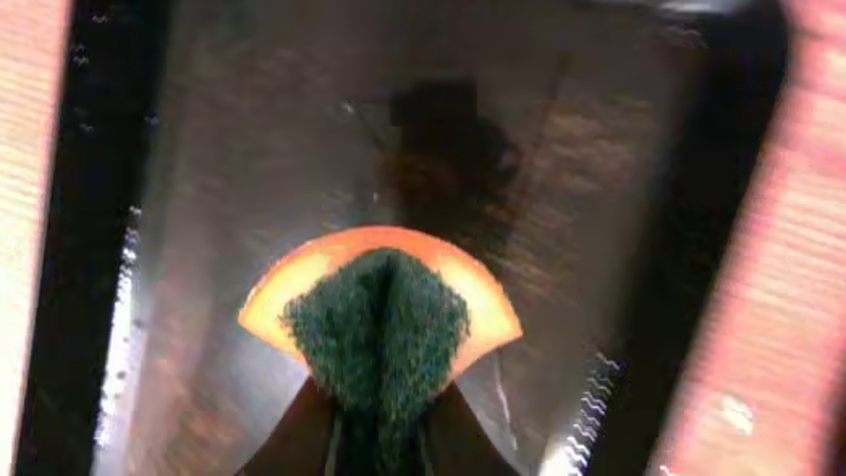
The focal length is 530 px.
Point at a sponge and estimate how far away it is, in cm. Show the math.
Position in the image: (379, 324)
Opposite edges: (326, 390), (469, 330)
Apparent span = sqrt((469 - 326)^2 + (390 - 330)^2) = 155 px
Physical span ≈ 2.2 cm
Distance from the camera = focal length * physical span / apparent span = 530 * 2.2 / 155 = 7.5 cm
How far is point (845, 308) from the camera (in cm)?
17.0
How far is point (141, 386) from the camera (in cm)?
19.5
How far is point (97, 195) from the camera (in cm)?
16.3
